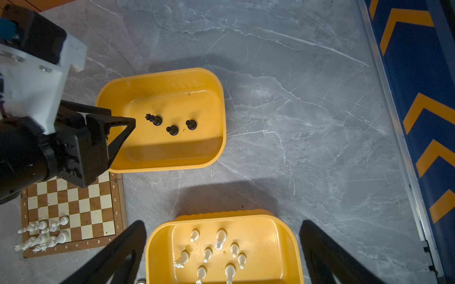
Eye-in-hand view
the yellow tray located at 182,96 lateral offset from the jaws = 8 cm left
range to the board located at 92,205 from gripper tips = 37 cm
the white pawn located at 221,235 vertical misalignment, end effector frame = 20 cm down
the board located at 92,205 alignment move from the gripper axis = 27 cm left, 18 cm down
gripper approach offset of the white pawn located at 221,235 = 13 cm
